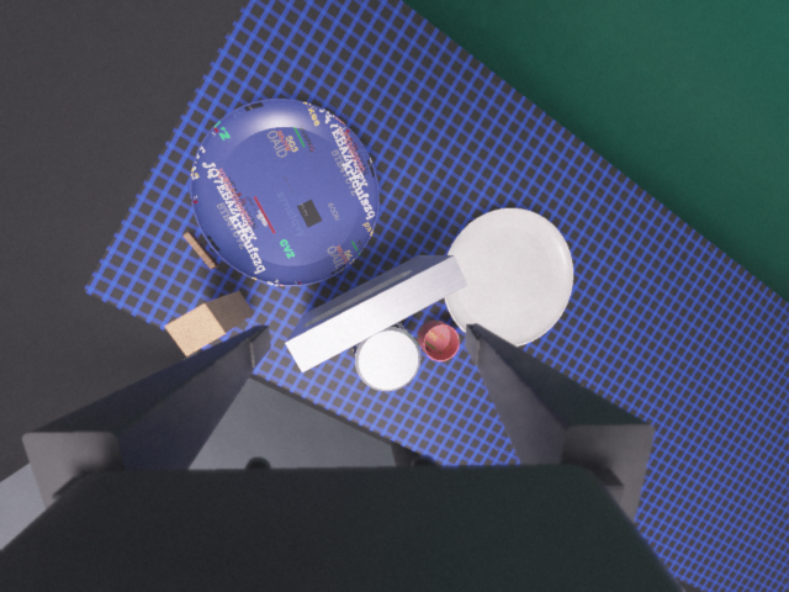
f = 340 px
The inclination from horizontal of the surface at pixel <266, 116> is 33 deg.
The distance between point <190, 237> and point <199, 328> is 144 millimeters.
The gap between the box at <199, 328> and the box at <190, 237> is 39 millimeters.
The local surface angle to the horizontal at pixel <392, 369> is 0 deg.
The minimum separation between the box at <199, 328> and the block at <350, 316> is 63 millimeters.
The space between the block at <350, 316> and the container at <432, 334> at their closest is 59 millimeters.
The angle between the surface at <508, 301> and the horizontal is 0 deg.
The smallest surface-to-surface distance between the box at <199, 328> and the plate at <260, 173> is 25 millimeters.
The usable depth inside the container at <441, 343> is 35 millimeters.
